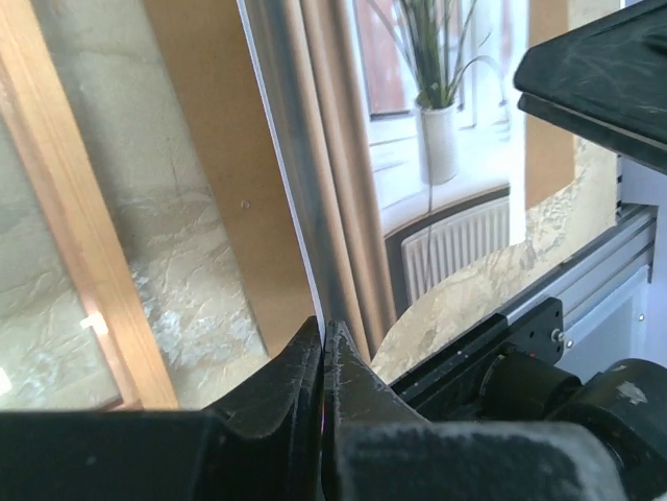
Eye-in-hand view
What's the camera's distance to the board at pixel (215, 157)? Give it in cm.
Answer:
Maybe 21.1 centimetres.
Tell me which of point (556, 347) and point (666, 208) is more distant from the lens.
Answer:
Point (666, 208) is the farther one.
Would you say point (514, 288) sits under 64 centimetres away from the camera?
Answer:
Yes.
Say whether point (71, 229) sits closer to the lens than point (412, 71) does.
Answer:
Yes.
